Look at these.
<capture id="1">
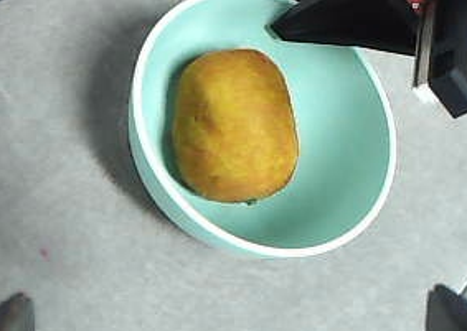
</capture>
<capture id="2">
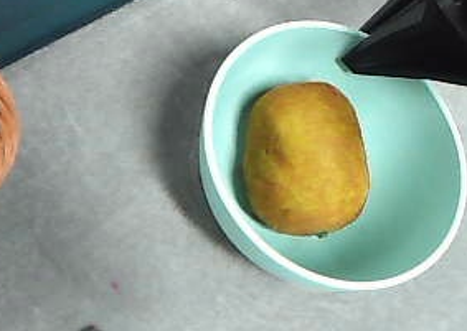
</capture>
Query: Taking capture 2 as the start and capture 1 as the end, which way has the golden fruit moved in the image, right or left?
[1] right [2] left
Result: 2
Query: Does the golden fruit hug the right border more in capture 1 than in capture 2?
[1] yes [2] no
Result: 2
